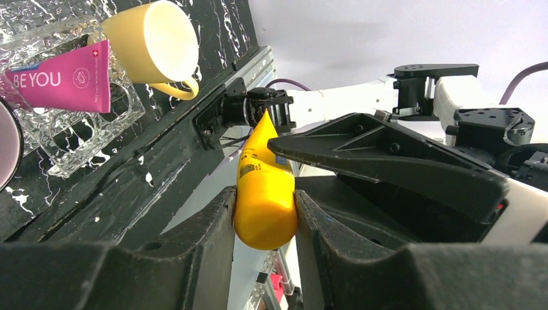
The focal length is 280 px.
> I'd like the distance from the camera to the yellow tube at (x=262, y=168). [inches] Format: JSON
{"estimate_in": 6}
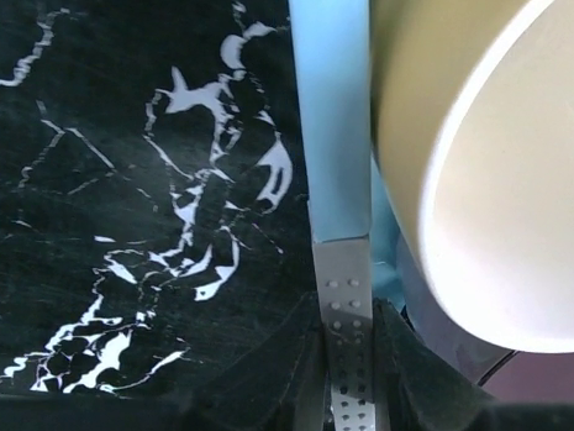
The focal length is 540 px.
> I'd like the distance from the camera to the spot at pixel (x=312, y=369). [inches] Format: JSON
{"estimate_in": 4}
